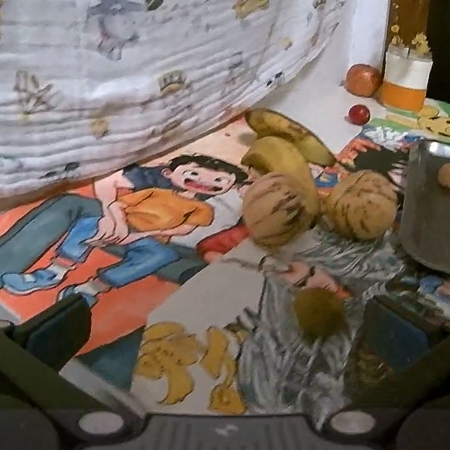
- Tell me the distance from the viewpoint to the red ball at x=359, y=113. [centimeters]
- 59.0 cm.
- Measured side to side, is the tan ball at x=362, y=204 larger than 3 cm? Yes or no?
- Yes.
